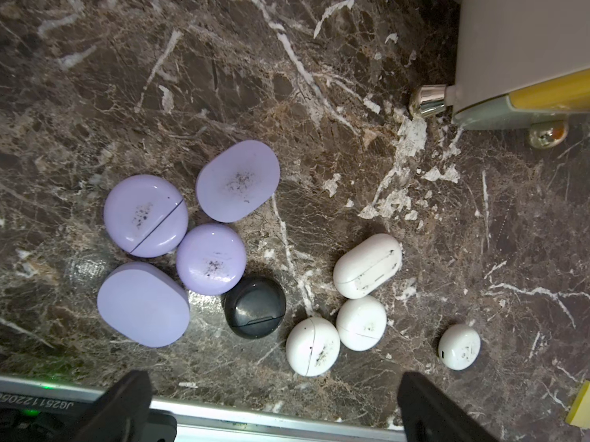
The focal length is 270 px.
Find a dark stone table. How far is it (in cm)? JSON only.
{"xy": [354, 81], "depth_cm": 21.1}
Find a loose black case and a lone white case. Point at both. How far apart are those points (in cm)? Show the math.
Loose black case: at (255, 307), depth ≈ 20.0 cm
Lone white case: at (459, 347), depth ≈ 28.8 cm
Difference in the image plane ≈ 22.5 cm
Depth difference = 28.8 - 20.0 = 8.8 cm
Total distance = √(difference in the image plane² + depth difference²) = √(22.5² + 8.8²) = 24.2 cm
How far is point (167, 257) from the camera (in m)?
0.192
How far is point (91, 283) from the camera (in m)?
0.180
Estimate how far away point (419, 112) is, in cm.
22.0
